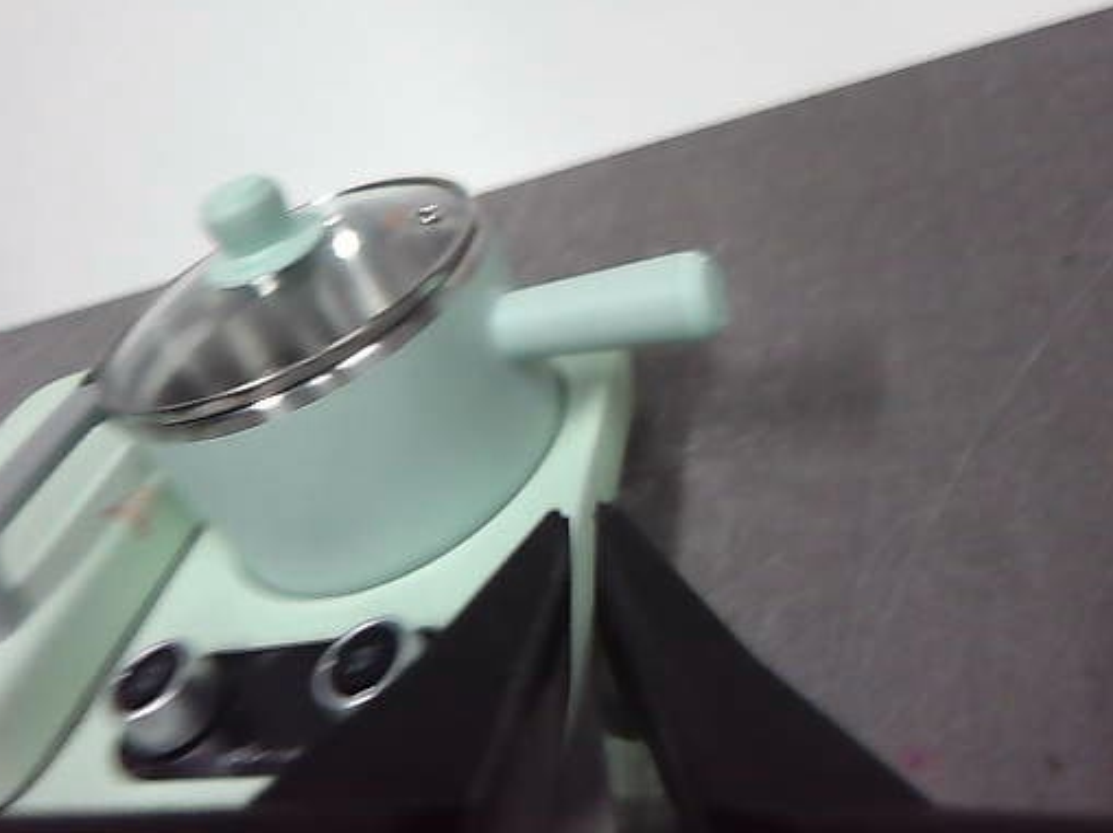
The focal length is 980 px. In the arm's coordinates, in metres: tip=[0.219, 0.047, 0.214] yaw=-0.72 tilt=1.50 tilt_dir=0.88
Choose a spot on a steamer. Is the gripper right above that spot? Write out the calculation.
Steamer: at (375, 442)
Spot straight below the gripper: below the image
Gap right in the image ≈ -0.107 m
Gap up in the image ≈ 0.183 m
Image right, in the arm's axes = (cos(yaw), sin(yaw)) = (cos(-0.72), sin(-0.72)) = (0.752, -0.659)
Image up, in the arm's axes = (-sin(yaw), cos(yaw)) = (0.659, 0.752)
Move = gap right × image right + gap up × image up = -0.107 × (0.752, -0.659) + 0.183 × (0.659, 0.752) = (0.040, 0.208) m
Goal = tip + move = (0.219, 0.047) + (0.040, 0.208) = (0.259, 0.255) m
Distance to move = √(0.040² + 0.208²) = 0.212 m
Lined up (within 0.02 m)? 0.212 ≥ 0.02, so no
